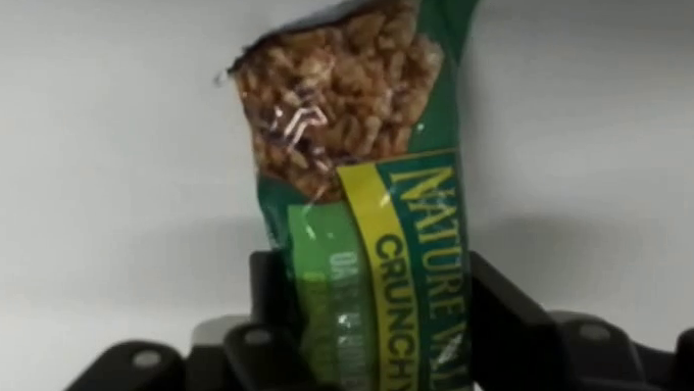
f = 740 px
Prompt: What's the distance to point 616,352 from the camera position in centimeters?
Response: The depth at point 616,352 is 12.1 centimetres.

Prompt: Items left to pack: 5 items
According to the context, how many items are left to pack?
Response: 5 items

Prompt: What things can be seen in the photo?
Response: A snack bar packet and black gripper fingers are in view against a pale surface.

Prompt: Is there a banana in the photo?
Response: No, there isn't.

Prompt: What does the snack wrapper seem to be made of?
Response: It seems to be made of thin, shiny plastic film.

